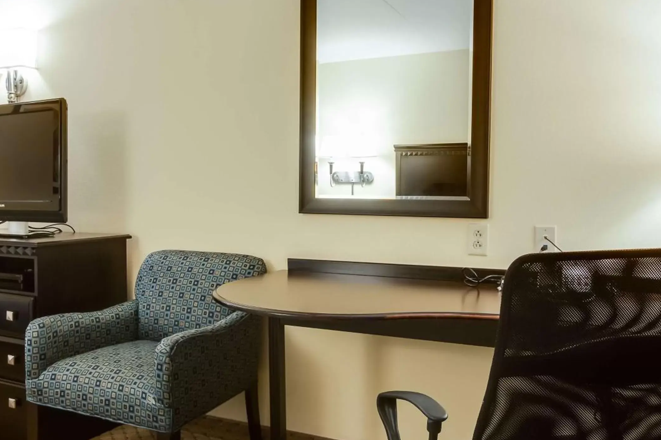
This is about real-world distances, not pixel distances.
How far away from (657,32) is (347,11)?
105cm

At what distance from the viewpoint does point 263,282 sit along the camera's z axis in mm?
1950

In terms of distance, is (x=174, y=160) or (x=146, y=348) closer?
(x=146, y=348)

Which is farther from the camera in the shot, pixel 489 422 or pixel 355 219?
pixel 355 219

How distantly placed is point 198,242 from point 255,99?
69 cm

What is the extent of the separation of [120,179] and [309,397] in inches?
52.8

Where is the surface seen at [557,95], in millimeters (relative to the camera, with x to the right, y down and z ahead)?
(763, -422, 1951)

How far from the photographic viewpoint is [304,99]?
221 centimetres

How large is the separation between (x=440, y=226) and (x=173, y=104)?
1.30 m

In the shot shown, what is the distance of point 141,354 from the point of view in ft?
6.48

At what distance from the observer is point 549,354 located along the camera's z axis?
1008 millimetres

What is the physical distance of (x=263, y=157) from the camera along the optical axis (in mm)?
2311

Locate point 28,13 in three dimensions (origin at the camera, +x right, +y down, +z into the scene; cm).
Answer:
(-158, -108, 274)

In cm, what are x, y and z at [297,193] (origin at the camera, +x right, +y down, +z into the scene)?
(-14, -11, 226)

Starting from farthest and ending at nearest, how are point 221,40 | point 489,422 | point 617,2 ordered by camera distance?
point 221,40, point 617,2, point 489,422

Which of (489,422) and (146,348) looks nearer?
(489,422)

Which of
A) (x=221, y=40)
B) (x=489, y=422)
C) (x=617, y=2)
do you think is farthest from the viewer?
(x=221, y=40)

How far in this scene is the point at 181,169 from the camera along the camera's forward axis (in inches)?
96.7

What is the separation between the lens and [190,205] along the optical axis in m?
2.45

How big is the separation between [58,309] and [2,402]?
437 millimetres

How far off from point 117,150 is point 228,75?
0.69 m

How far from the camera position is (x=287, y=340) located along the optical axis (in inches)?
90.9

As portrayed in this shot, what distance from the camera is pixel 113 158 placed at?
259 centimetres
